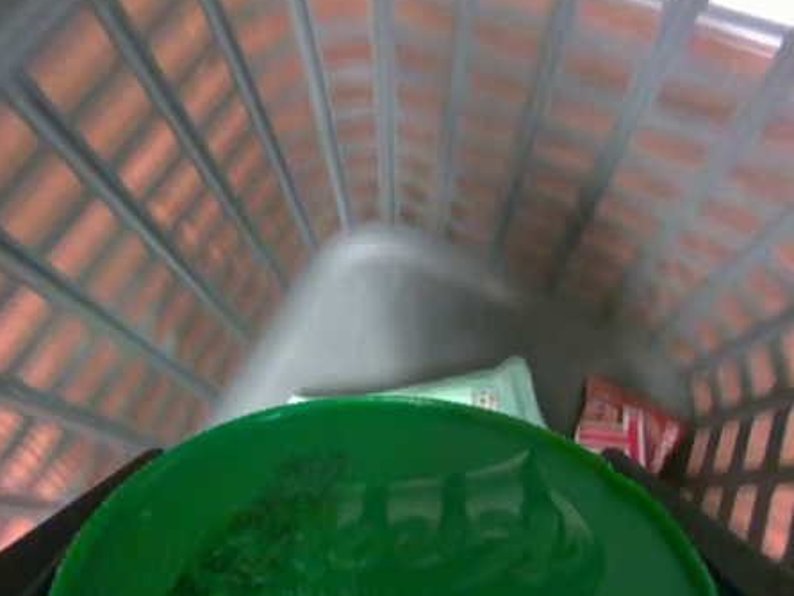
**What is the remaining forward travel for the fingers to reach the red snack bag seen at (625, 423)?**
Approx. 16cm

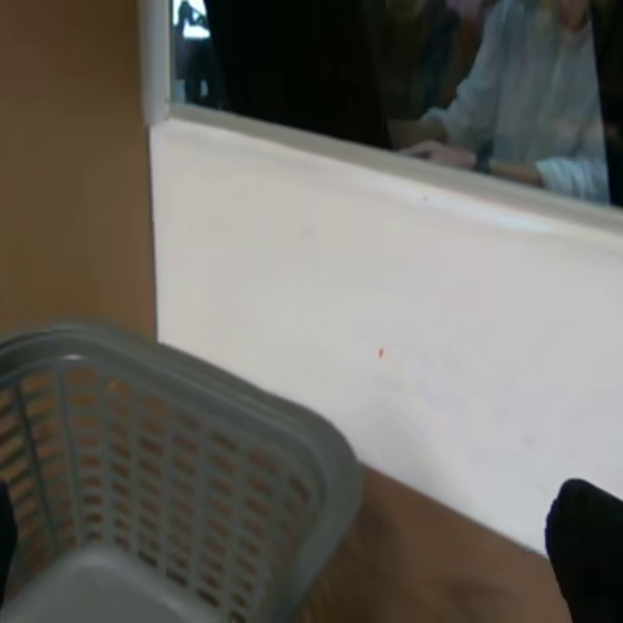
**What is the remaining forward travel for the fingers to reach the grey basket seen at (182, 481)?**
Approx. 29cm

